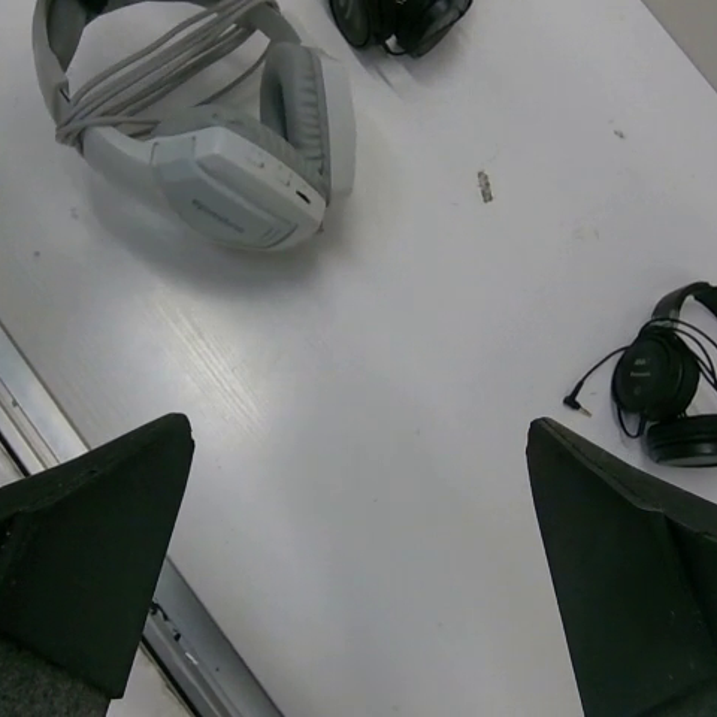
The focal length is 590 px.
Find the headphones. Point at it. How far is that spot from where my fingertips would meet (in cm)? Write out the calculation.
Where the fingertips would meet: pixel (355, 429), depth ≈ 14.9 cm
Headphones: pixel (251, 182), depth ≈ 35.2 cm
Forward = object depth − fingertip depth = 35.2 − 14.9 = 20.3 cm
Right of the fingertips ≈ -7.1 cm
Down from the fingertips ≈ -12.2 cm
Straight-line distance = √(forward² + right² + down²) = √(20.3² + (-7.1)² + (-12.2)²) = 24.7 cm
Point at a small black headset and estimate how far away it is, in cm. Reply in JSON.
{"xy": [417, 23], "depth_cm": 49.4}
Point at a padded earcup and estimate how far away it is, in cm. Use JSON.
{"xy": [292, 93], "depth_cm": 39.1}
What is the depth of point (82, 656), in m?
0.096
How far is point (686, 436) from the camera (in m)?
0.449
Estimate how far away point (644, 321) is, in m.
0.530
